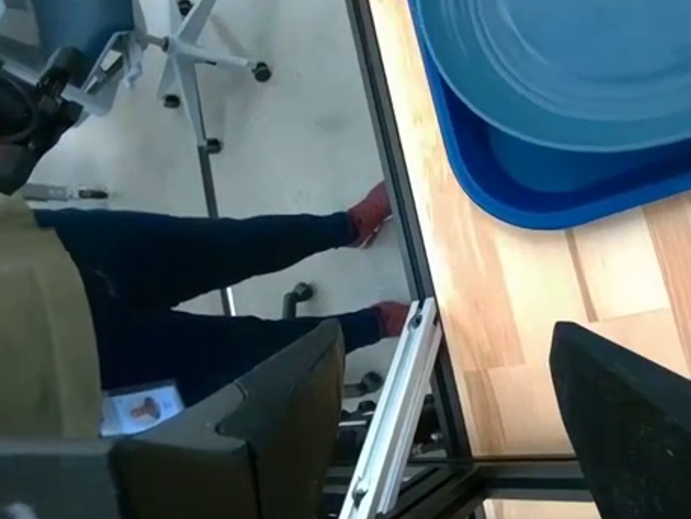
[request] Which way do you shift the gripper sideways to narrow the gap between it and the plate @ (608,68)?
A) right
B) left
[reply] A
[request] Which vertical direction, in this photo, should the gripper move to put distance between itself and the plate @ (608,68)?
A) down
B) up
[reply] A
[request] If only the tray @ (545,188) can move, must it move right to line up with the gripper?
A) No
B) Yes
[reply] A
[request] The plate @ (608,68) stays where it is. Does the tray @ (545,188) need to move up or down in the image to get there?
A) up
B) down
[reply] A
